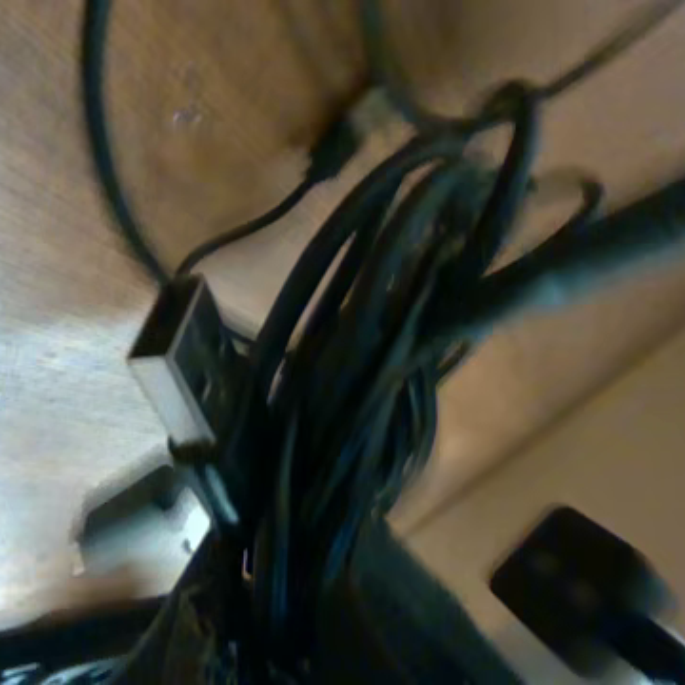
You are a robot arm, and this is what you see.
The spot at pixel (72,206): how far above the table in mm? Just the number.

0

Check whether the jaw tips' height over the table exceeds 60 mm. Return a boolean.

True

